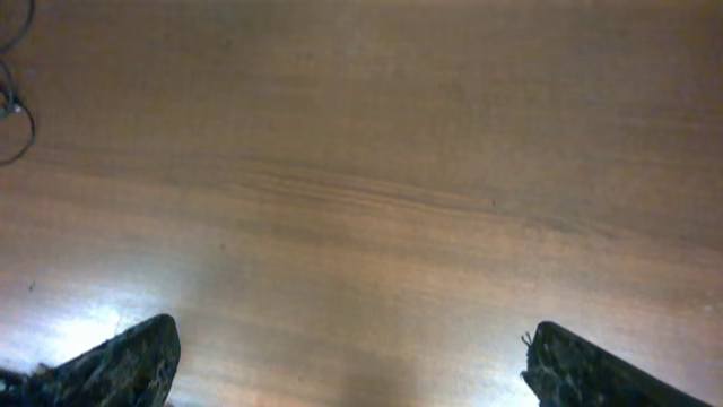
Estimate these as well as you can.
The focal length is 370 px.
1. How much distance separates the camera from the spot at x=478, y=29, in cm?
Looks like 46.6 centimetres.
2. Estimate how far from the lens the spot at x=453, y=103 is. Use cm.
Approximately 46.4 centimetres.
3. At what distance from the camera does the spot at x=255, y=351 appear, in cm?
Its depth is about 48.3 centimetres.
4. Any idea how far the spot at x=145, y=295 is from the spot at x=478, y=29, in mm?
Estimated: 580 millimetres.
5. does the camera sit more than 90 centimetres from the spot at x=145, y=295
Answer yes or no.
No
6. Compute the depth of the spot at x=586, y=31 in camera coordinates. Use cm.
44.2 centimetres or so.
